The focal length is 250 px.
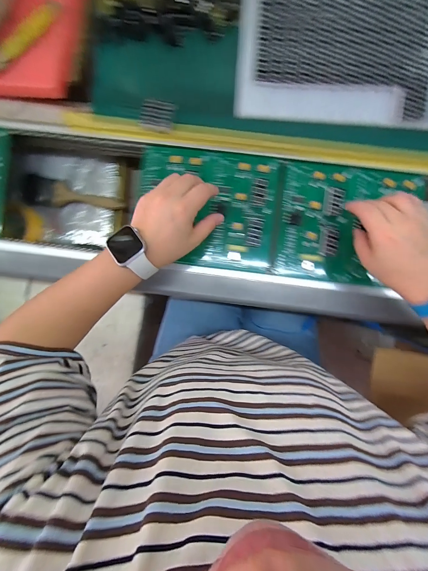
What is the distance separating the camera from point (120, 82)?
0.37 metres

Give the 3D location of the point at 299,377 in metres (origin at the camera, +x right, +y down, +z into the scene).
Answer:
(0.098, 0.106, 0.292)

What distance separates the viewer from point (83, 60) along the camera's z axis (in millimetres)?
357

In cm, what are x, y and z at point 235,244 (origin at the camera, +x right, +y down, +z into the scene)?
(3.2, -6.1, 38.0)

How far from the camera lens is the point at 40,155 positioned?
444 mm

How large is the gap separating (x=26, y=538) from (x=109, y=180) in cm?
47.1

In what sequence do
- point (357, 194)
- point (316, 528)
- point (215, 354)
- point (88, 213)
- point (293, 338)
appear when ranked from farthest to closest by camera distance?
point (293, 338) > point (88, 213) > point (357, 194) > point (215, 354) > point (316, 528)

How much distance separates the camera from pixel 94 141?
0.38 m

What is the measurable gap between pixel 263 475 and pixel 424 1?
559 mm

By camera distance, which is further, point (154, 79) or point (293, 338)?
point (293, 338)

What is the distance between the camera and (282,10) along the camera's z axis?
0.33 metres

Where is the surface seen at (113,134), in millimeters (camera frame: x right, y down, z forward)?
(-148, -221, 374)

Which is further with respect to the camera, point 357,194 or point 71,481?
point 357,194

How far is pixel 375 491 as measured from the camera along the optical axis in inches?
7.72

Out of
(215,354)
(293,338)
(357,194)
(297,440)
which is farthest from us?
(293,338)

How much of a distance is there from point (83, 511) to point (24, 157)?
520 mm

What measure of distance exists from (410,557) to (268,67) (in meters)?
0.51

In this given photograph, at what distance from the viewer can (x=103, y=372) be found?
23.56 inches

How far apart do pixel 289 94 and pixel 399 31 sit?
0.490 ft

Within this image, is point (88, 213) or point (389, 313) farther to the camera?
point (88, 213)

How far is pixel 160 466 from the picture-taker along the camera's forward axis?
7.70 inches

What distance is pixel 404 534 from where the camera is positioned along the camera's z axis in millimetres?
173

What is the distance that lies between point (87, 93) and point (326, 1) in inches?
13.21
